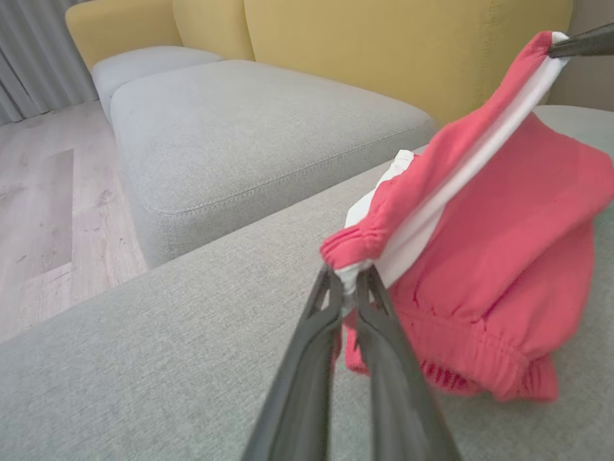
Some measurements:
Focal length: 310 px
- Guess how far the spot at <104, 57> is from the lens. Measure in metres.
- roughly 2.160 metres
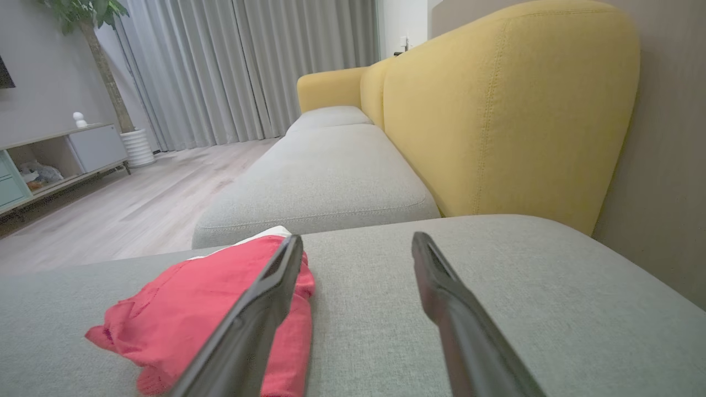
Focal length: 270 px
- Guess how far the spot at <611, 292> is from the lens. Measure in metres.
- roughly 0.256 metres
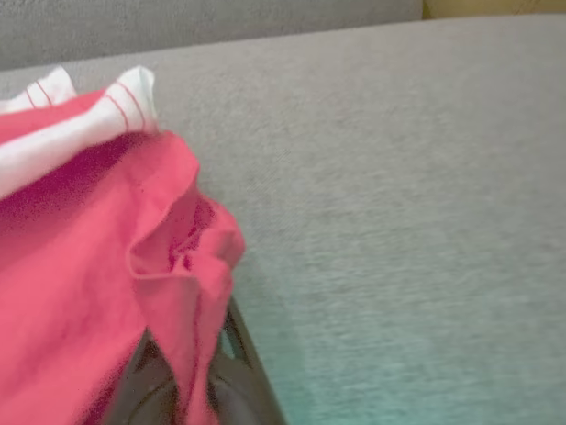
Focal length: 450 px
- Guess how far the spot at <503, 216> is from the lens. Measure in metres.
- roughly 0.155 metres
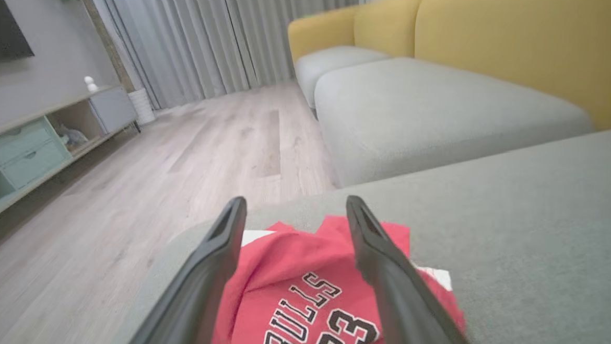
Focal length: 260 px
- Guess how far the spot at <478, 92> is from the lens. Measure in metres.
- roughly 0.722 metres
